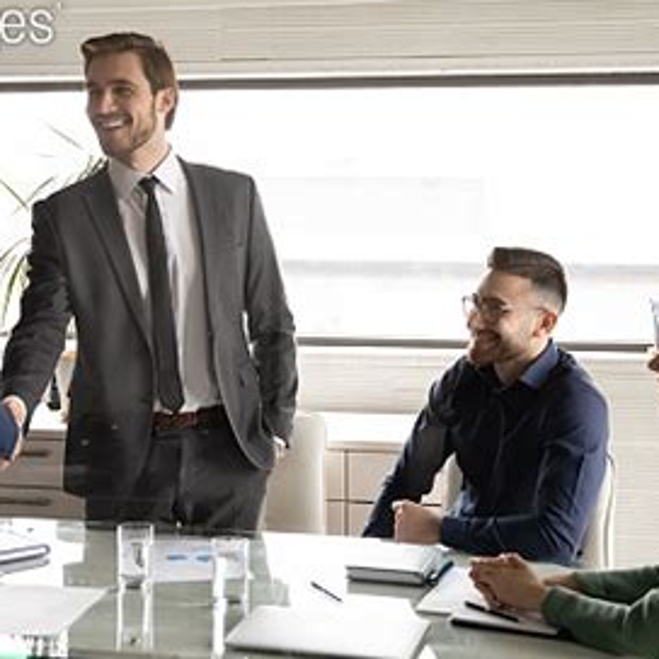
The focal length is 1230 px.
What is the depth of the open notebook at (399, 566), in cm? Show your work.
Edge pixels: (348, 556), (452, 564)
Actual size ~ 13.0 cm
Apparent size = sqrt((452 - 348)**2 + (564 - 556)**2) = 104 px
Distance from the camera = focal length * actual size / apparent size = 1230 * 13.0 / 104 = 153.8 cm
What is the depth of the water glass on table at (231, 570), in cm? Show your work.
Edge pixels: (230, 537), (230, 602)
Actual size ~ 8.0 cm
Apparent size = 602 - 537 = 65 px
Distance from the camera = focal length * actual size / apparent size = 1230 * 8.0 / 65 = 151.4 cm
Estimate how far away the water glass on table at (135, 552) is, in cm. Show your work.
Edge pixels: (135, 523), (135, 587)
Actual size ~ 7.7 cm
Apparent size = 587 - 523 = 64 px
Distance from the camera = focal length * actual size / apparent size = 1230 * 7.7 / 64 = 148.0 cm
